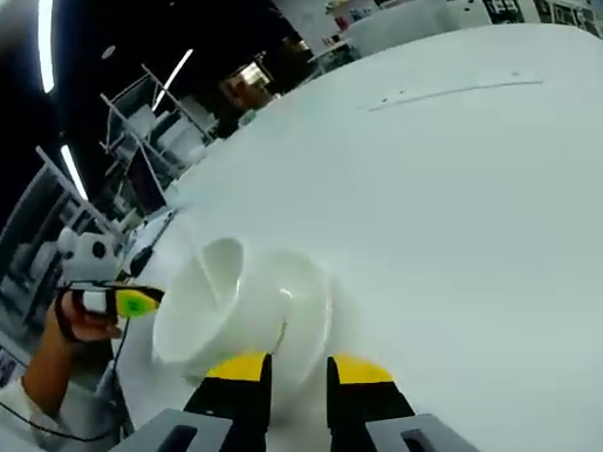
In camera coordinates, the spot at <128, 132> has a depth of 2206 mm.
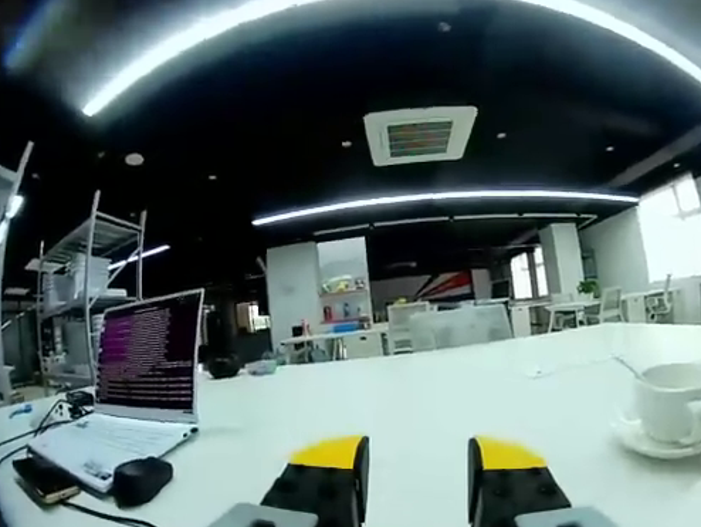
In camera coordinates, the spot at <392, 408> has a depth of 473 mm.
